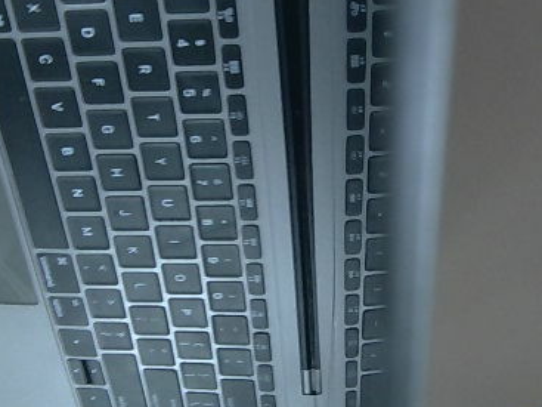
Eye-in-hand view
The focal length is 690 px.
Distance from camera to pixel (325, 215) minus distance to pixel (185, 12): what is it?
Along the optical axis, pixel (325, 215) lies beyond pixel (185, 12) by 3.8 centimeters.
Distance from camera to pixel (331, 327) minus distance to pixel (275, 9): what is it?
Along the optical axis, pixel (331, 327) lies beyond pixel (275, 9) by 7.3 centimeters.
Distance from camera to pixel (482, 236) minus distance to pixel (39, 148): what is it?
Along the optical axis, pixel (482, 236) lies beyond pixel (39, 148) by 5.9 centimeters.
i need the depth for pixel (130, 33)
Pixel (130, 33) appears at a camera distance of 23.0 centimeters.
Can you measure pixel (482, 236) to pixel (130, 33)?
Taking depth into account, pixel (482, 236) and pixel (130, 33) are 18.4 centimeters apart.
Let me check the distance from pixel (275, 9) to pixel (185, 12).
The distance of pixel (275, 9) from pixel (185, 12) is about 3.0 centimeters.
